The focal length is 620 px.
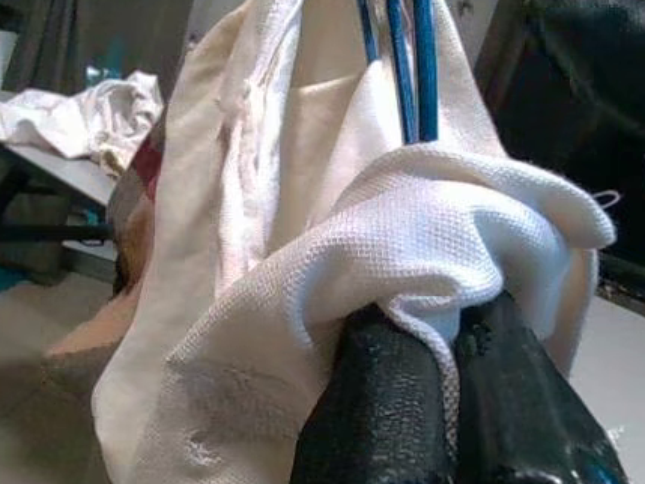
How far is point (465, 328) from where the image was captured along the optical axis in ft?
0.23

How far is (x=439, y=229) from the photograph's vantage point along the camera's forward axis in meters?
0.07

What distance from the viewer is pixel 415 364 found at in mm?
63

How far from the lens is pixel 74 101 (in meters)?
0.86

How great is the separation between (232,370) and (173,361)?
12 millimetres

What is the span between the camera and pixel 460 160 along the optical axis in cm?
8.1

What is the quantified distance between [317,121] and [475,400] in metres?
0.13

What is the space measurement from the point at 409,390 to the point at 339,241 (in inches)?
0.79

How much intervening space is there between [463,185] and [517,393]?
2.9 centimetres

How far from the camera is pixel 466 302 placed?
0.07 meters

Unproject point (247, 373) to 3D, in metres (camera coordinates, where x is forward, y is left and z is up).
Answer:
(0.085, 0.010, -0.019)

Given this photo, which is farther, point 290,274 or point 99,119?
point 99,119

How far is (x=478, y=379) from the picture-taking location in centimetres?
6.3

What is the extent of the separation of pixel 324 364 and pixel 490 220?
0.090 feet

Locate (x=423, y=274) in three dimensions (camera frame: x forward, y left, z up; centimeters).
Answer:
(6.8, -1.1, -0.4)

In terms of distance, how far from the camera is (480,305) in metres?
0.07

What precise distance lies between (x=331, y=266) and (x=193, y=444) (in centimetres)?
4.2

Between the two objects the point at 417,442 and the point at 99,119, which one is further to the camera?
the point at 99,119

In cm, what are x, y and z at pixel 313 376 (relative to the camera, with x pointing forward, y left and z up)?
(7.8, 0.1, -1.7)

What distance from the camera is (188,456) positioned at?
0.09 meters
